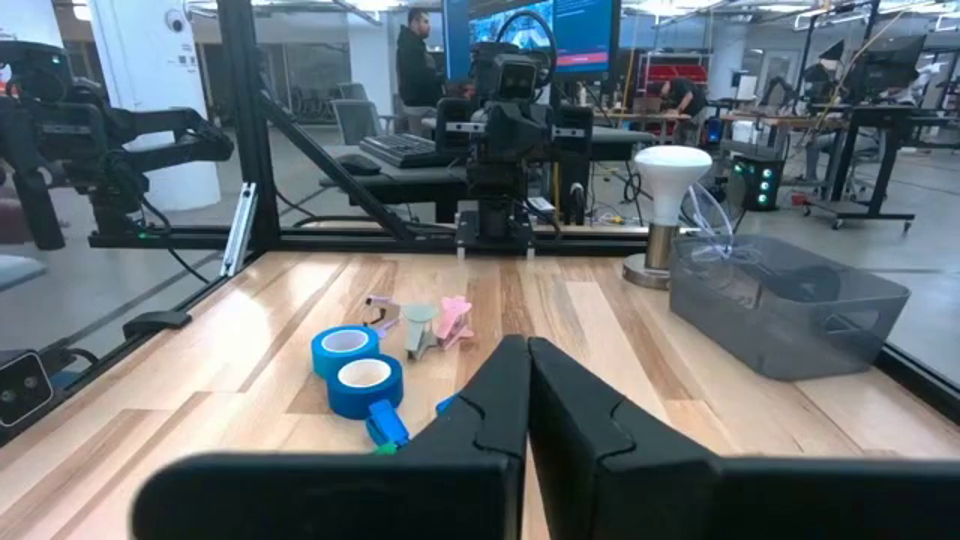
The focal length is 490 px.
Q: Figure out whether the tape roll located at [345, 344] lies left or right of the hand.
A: left
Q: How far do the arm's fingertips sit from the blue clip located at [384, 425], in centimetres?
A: 26.9
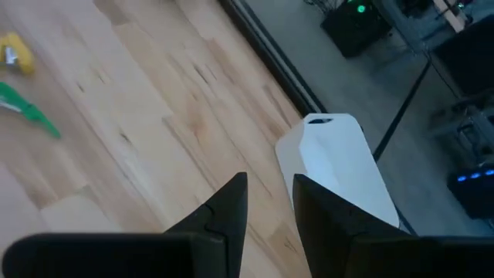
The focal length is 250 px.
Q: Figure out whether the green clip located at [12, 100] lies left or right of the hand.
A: left
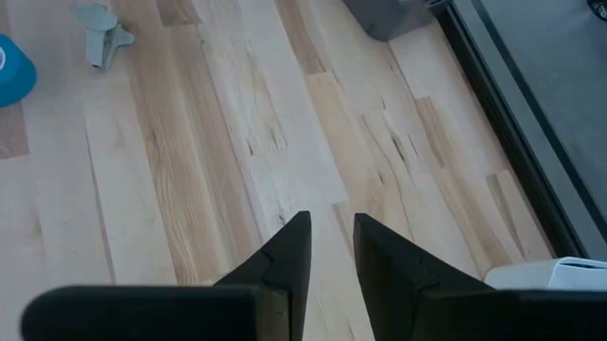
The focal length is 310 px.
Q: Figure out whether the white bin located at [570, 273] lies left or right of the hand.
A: right
